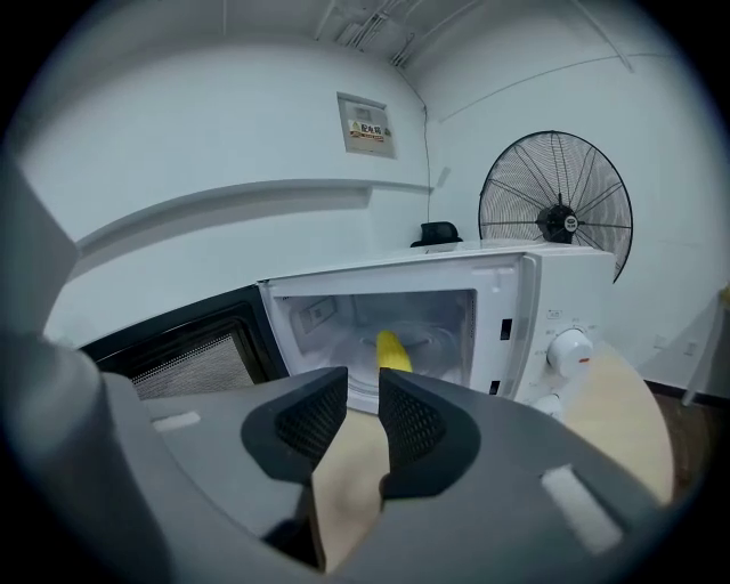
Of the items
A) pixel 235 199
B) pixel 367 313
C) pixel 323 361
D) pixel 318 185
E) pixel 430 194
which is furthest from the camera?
pixel 430 194

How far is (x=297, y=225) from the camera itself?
101.6cm

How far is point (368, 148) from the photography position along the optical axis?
1050mm

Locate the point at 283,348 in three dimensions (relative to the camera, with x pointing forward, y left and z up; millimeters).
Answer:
(277, 145, -108)

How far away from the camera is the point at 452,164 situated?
3.932 ft

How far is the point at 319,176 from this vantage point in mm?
903

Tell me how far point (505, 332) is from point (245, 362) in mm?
356

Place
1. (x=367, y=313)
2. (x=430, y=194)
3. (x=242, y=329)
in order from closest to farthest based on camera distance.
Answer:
(x=242, y=329) → (x=367, y=313) → (x=430, y=194)

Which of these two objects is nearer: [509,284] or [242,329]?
[509,284]

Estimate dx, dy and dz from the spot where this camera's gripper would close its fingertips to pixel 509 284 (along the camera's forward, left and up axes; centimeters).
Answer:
(2.1, -13.5, 5.5)

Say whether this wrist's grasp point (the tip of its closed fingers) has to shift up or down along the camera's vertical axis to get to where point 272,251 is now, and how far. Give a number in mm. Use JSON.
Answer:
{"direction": "up", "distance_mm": 269}

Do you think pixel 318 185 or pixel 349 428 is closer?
pixel 349 428

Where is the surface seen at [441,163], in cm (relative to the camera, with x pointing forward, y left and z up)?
(125.4, -67.2, 108.8)

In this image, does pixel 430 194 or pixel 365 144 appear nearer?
pixel 365 144

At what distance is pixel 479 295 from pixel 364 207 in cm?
125.5

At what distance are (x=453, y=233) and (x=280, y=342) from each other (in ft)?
4.752

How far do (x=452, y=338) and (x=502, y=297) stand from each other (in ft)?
0.815

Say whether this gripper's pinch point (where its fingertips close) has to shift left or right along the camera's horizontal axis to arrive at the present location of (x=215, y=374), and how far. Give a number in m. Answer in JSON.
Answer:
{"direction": "left", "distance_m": 0.221}

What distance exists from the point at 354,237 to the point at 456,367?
3.627ft

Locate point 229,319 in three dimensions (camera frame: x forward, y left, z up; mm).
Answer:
(210, 197, -48)

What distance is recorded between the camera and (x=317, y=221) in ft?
3.535

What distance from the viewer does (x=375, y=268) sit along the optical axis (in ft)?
0.582

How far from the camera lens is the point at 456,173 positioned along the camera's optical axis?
1196 millimetres

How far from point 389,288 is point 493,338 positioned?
11.9 cm

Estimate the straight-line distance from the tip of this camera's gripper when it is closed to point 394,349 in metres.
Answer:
0.192

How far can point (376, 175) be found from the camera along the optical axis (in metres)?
1.088

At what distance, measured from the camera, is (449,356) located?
29.9 centimetres
